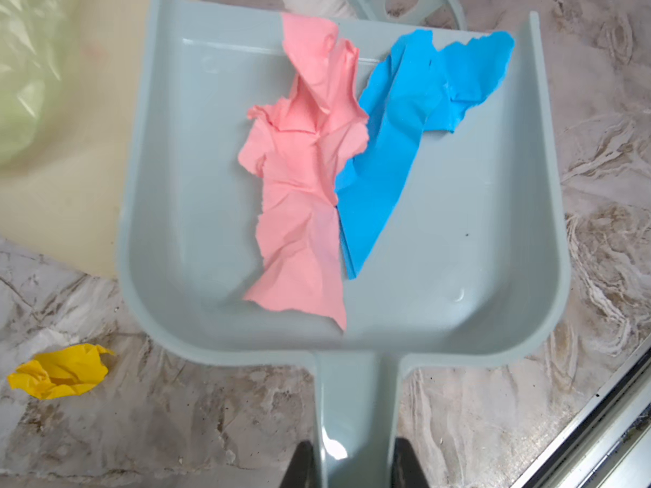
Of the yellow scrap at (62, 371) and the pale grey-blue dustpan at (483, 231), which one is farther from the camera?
the yellow scrap
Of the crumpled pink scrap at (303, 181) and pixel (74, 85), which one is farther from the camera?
pixel (74, 85)
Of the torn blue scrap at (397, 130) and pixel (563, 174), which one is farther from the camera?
pixel (563, 174)
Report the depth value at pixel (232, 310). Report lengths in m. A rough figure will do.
0.11 metres
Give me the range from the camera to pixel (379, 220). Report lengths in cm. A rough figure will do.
12 centimetres
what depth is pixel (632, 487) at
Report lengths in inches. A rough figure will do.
9 inches
